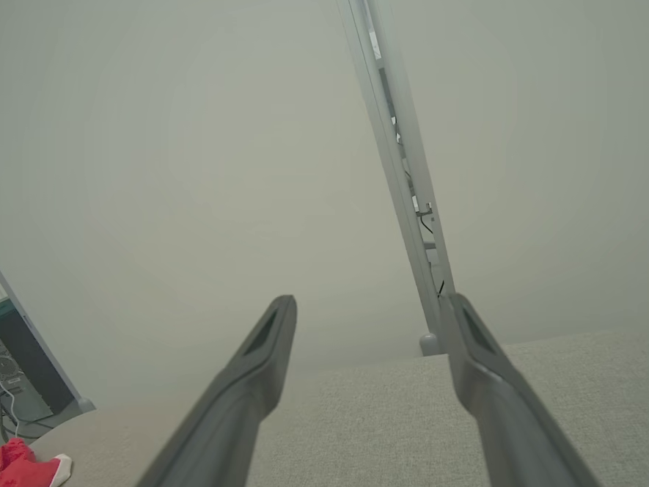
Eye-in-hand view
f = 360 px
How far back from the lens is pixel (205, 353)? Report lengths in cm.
85.9 centimetres
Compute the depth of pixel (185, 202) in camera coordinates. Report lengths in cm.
75.6 centimetres
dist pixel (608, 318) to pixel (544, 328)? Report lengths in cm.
11.2 centimetres
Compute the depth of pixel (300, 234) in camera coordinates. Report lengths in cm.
71.5 centimetres
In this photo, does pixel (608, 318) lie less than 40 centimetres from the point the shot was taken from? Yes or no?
no
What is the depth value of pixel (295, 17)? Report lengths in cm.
60.9 centimetres
